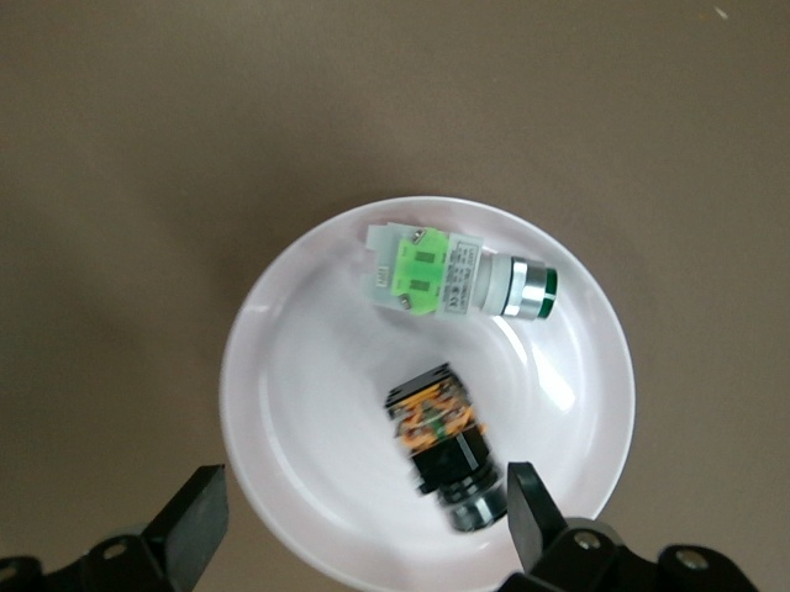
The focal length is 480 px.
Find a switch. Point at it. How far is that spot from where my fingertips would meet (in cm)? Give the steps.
Where the fingertips would meet: at (366, 471), depth: about 16.4 cm
Switch: at (441, 444), depth: about 20.3 cm
Ahead = object depth - fingertip depth = 20.3 - 16.4 = 3.9 cm
Right of the fingertips: about 2.9 cm
Down from the fingertips: about 0.3 cm
Straight-line distance = sqrt(ahead^2 + right^2 + down^2) = sqrt(3.9^2 + 2.9^2 + 0.3^2) = 4.9 cm
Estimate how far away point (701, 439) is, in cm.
22.6
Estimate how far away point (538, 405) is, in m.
0.225
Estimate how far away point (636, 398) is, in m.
0.227
